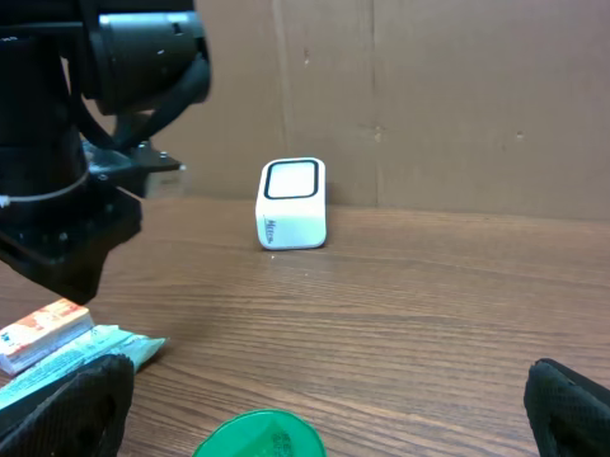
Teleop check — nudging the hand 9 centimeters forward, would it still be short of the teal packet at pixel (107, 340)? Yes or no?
Yes
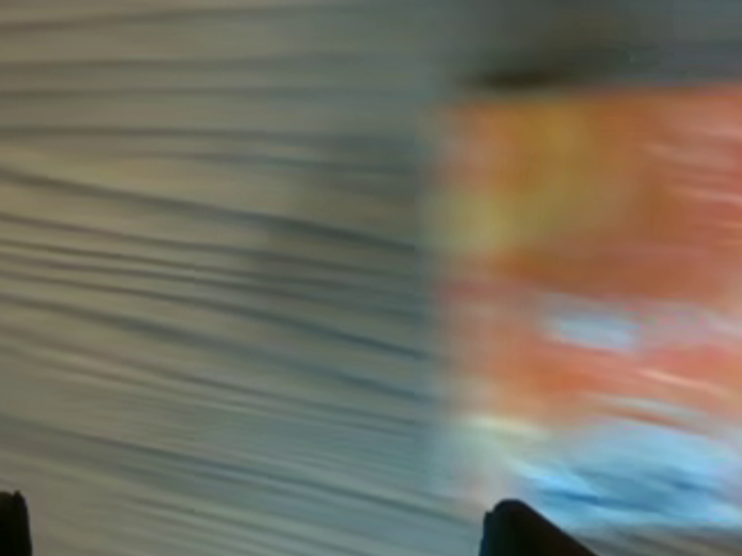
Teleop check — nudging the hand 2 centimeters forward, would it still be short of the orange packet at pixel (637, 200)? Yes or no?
Yes
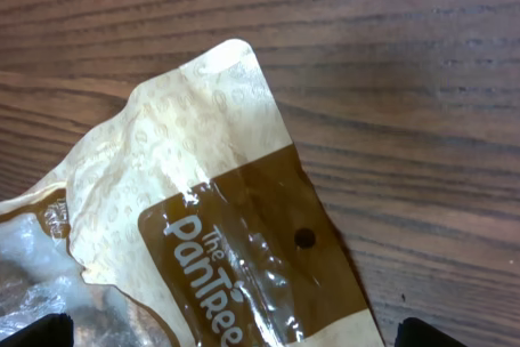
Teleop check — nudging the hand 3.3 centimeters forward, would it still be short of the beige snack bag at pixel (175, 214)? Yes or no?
Yes
